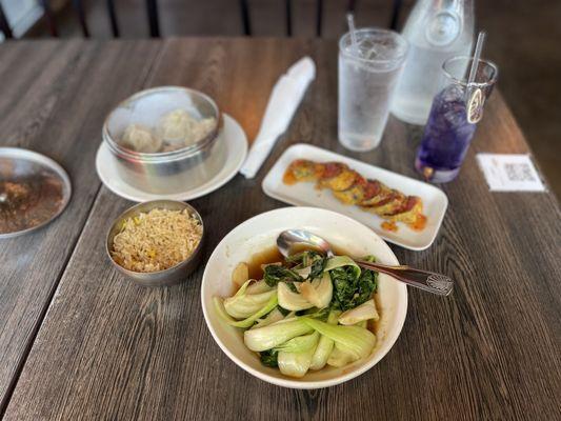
Let me know the depth of the paper napkin roll.
[1] 82.3cm
[2] 21.2cm
[3] 41.8cm
1
Depth estimate for the white ceramic bowl near (266, 239), please.
[1] 63.8cm
[2] 36.4cm
1
Need depth of the tall glass of purple drink near (454, 118) from the camera.
[1] 68.4cm
[2] 127.1cm
1
